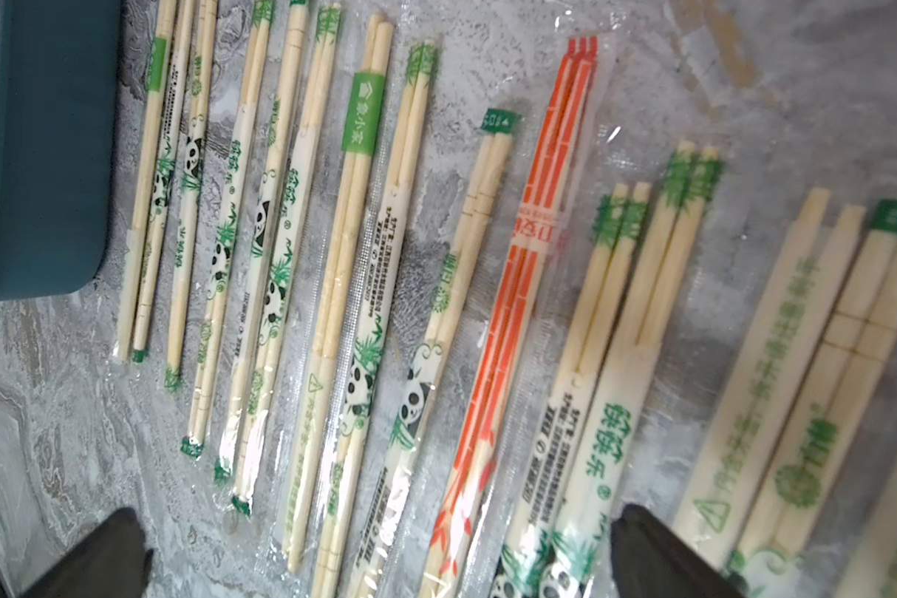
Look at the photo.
If the end effector travels 30 cm straight along where it's pointed, does it stop short of the shallow dark teal plastic tray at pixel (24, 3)? -> No.
What lateral offset do the fingertips have to make up to be aligned with the shallow dark teal plastic tray? -> Left 18.6 cm.
Determine the vertical component, in the gripper camera image, of the shallow dark teal plastic tray's offset from the gripper's pointing line. -> Up 8.2 cm.
